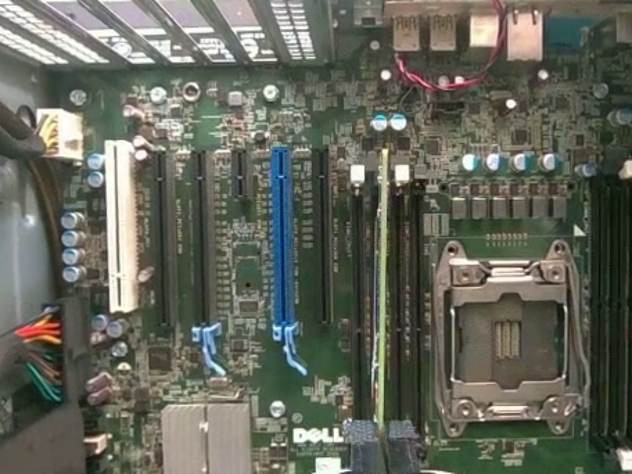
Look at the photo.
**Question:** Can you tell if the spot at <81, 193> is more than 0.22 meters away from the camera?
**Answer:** yep

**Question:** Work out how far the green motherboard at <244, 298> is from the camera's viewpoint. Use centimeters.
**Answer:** 29

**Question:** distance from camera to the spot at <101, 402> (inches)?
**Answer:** 12

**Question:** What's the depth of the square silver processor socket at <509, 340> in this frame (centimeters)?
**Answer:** 28

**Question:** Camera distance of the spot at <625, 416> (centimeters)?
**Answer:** 28

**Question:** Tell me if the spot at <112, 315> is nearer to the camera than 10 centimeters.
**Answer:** nope

